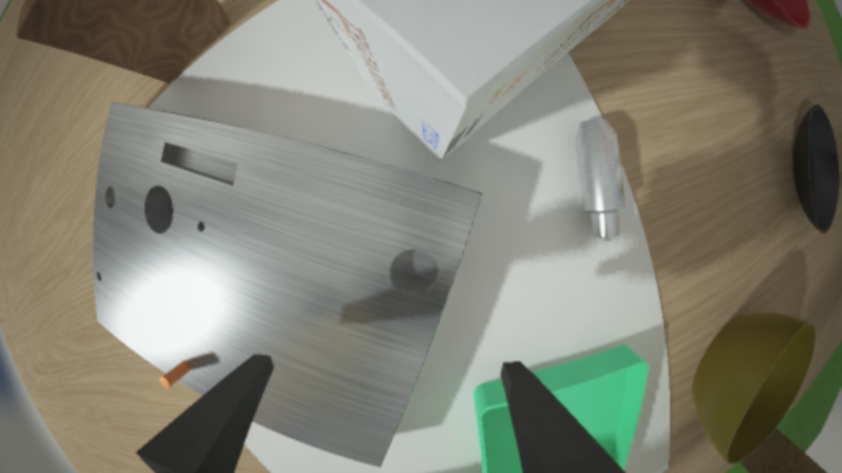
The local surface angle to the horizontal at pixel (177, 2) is 90°.
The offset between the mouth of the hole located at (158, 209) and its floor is 1.8 cm.
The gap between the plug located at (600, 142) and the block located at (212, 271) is 4.7 cm.
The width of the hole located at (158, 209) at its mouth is 2.3 cm.
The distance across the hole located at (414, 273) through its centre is 1.8 cm.
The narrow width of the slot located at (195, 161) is 1.0 cm.
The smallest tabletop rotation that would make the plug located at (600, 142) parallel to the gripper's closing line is 81°.
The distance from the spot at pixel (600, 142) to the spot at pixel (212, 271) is 16.9 cm.
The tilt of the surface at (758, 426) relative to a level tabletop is 85°.
